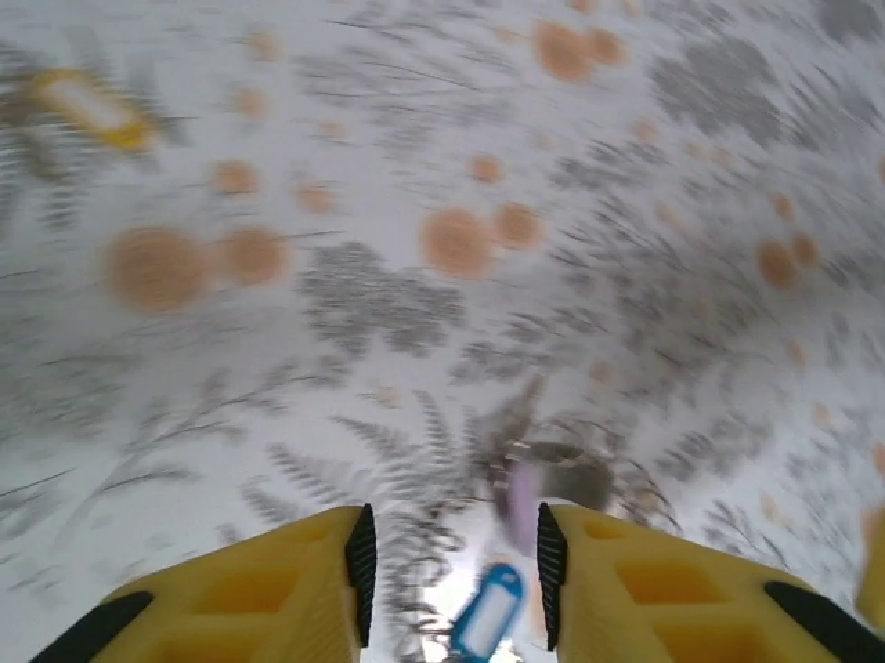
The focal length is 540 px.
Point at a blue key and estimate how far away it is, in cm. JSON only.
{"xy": [487, 612], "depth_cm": 25.2}
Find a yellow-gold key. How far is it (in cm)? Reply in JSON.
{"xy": [91, 107], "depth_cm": 23.7}
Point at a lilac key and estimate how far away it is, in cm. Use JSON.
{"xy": [523, 497], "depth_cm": 27.5}
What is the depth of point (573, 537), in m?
0.076
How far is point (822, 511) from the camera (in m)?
0.356
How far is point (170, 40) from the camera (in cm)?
25.9
